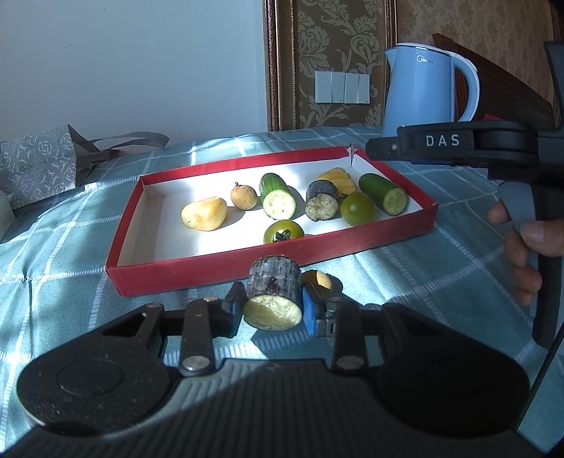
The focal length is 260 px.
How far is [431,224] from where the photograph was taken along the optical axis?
0.243m

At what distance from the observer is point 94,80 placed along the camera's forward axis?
19.63 inches

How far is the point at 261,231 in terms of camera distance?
25.9 centimetres

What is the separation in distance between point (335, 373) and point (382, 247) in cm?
20.2

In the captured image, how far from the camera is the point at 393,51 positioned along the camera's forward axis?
395 millimetres

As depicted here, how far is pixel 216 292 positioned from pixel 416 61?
0.493m

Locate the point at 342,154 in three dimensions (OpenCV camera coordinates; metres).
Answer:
(0.105, -0.106, 0.383)

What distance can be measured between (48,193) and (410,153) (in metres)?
0.514

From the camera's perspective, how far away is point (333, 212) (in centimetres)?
26.7

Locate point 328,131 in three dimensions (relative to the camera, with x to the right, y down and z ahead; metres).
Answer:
(0.125, -0.214, 0.575)

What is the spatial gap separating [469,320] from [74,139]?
1.921 ft

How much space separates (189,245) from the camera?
0.243 meters

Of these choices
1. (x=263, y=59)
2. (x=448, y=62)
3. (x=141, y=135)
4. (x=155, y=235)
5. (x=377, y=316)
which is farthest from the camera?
(x=263, y=59)

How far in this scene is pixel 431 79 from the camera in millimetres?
367

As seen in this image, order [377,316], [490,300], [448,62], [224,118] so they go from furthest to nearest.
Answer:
[224,118] → [448,62] → [490,300] → [377,316]

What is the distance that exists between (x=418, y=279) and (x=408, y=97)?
37.5 cm

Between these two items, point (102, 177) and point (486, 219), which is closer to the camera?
point (486, 219)

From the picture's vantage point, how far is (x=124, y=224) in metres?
0.230

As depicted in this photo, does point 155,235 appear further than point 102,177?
No

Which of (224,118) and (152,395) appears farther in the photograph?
(224,118)

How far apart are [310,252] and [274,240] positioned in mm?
31

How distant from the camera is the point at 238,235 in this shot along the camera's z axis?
255mm

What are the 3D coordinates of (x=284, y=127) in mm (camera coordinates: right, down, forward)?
(28, -247, 647)
